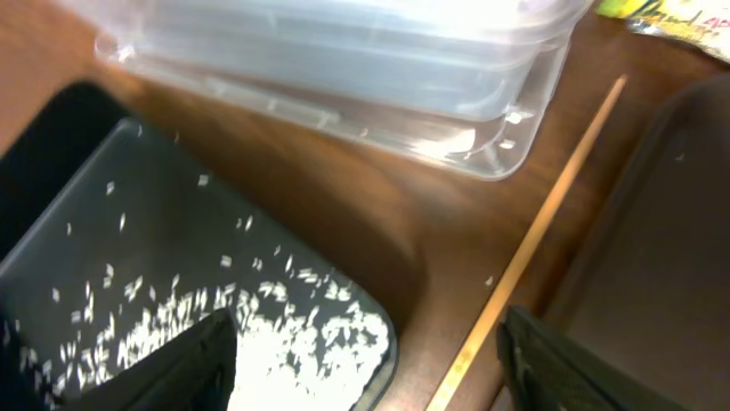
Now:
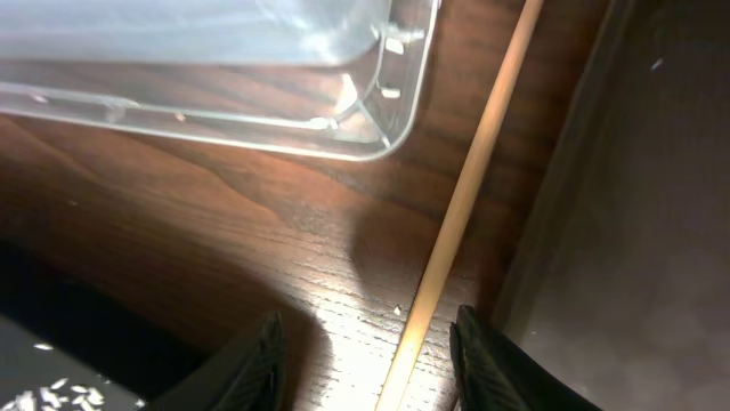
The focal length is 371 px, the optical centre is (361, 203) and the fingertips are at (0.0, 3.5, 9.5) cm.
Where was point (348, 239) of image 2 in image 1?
[461, 229]
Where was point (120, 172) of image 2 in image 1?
[311, 160]
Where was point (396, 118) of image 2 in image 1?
[508, 159]
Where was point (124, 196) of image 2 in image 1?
[309, 176]
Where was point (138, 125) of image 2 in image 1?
[334, 132]
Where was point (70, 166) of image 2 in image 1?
[278, 149]
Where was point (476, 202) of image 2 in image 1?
[553, 220]
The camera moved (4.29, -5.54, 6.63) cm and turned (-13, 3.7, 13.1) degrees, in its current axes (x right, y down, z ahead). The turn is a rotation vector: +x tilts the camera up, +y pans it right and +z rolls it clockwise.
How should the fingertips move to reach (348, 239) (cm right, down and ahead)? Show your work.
Same point in image 1: (461, 229)
Lens distortion: small
With the camera's turn undone = (461, 229) rotated by (13, -3.7, -13.1) degrees = (431, 124)
Shift in y = 124 - 239 = -115 px
Pixels from centre = 124 - 203 = -79 px
Depth = (focal length * move down - pixels from centre * move ahead) / shift = (371 * (-5.54) - (-79) * 6.63) / (-115) = (-2055.34 - (-523.77)) / (-115) = -1531.57 / (-115) = 13.3 cm
Right of the camera = (x - centre x) * depth / focal length = (348 - 361) * 13.3 / 371 = -0.5 cm
Down from the camera = (y - centre y) * depth / focal length = (239 - 203) * 13.3 / 371 = 1.3 cm
From the fingertips = (right, down, depth) - fingertips = (-0.5, 1.3, 13.3) - (0.0, 3.5, 9.5) = (-0.5, -2.2, 3.8) cm
Is that point where the fingertips would close? no
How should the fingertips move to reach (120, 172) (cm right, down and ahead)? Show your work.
Same point in image 1: (311, 160)
Lens distortion: small
With the camera's turn undone = (311, 160) rotated by (13, -3.7, -13.1) degrees = (264, 87)
Shift in x = 264 - 120 = 144 px
Pixels from centre = 264 - 361 = -97 px
Depth = (focal length * move right - pixels from centre * move ahead) / shift = (371 * 4.29 - (-97) * 6.63) / 144 = (1591.59 - (-643.11)) / 144 = 2234.7 / 144 = 15.5 cm
Right of the camera = (x - centre x) * depth / focal length = (120 - 361) * 15.5 / 371 = -10.1 cm
Down from the camera = (y - centre y) * depth / focal length = (172 - 203) * 15.5 / 371 = -1.3 cm
From the fingertips = (right, down, depth) - fingertips = (-10.1, -1.3, 15.5) - (0.0, 3.5, 9.5) = (-10.1, -4.8, 6.0) cm
Is that point where the fingertips would close? no
